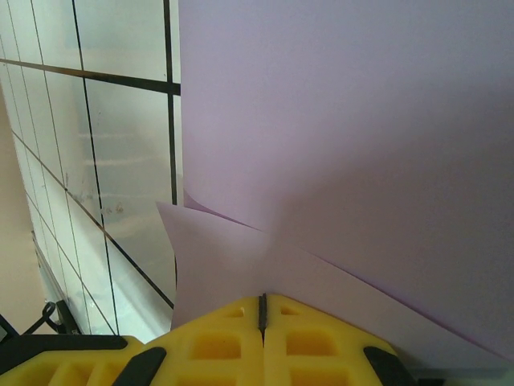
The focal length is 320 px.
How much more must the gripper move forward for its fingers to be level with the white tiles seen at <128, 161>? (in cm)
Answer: 7.8 centimeters
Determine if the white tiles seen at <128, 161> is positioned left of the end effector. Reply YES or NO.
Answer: YES
